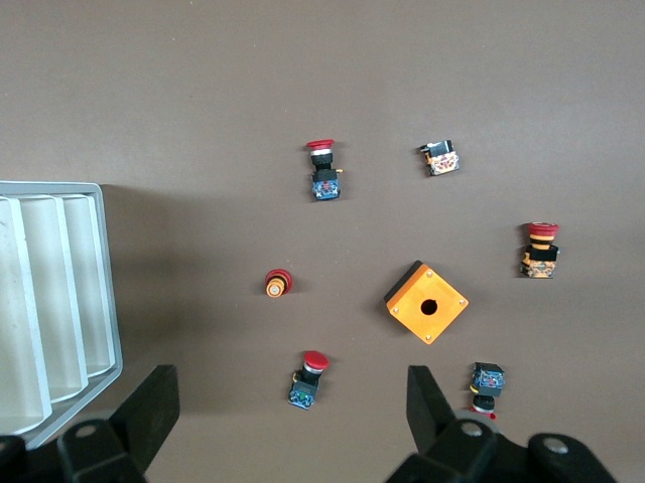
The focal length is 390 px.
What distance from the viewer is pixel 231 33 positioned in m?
0.514

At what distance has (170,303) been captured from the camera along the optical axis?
571 millimetres

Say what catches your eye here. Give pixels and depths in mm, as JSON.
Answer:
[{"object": "red-capped button", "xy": [309, 381], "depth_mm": 562}]

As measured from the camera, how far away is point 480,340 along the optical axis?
1.884 feet

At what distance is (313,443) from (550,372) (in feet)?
1.229

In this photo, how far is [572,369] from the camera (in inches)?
22.81

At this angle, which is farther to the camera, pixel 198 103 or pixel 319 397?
pixel 319 397

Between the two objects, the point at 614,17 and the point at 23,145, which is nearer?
the point at 614,17

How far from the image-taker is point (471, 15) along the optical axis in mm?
508

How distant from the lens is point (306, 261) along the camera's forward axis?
55.9 cm

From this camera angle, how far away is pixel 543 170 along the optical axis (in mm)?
536

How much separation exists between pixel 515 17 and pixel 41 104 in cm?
64.7

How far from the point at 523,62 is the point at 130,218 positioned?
1.903ft

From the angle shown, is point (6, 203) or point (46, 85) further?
point (46, 85)

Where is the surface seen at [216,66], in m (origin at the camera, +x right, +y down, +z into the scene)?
(-0.146, -0.240, 0.521)

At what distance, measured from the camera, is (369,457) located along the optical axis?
605 millimetres

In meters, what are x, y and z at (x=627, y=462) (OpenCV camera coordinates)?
(0.466, 0.335, 0.601)

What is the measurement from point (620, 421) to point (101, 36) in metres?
0.930
